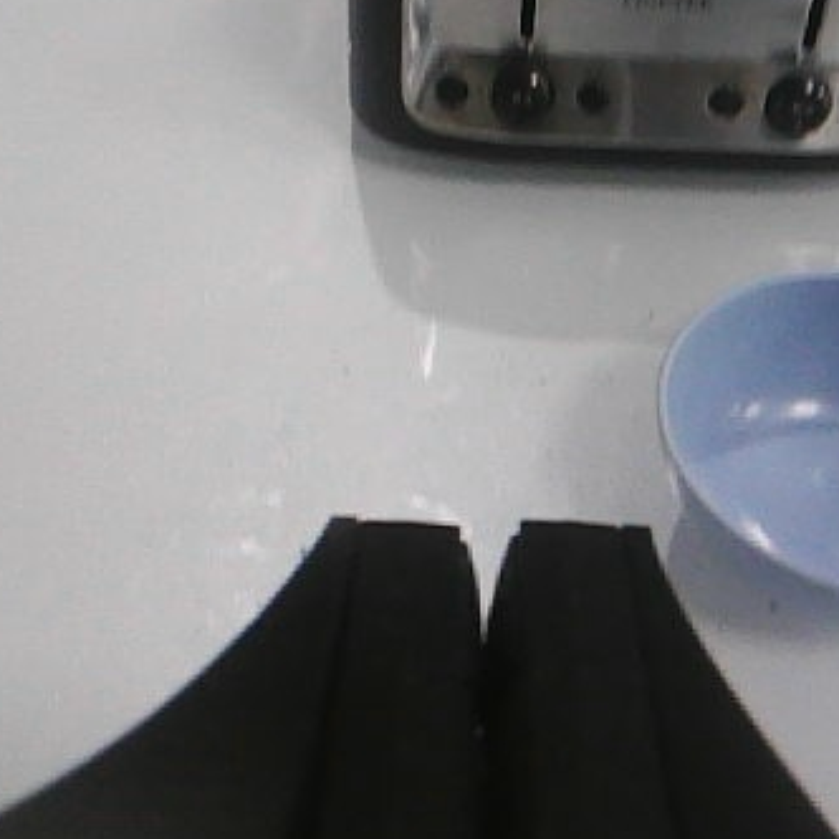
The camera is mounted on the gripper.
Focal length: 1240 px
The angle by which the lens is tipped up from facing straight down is 39°.
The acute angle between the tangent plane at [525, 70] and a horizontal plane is 56°.
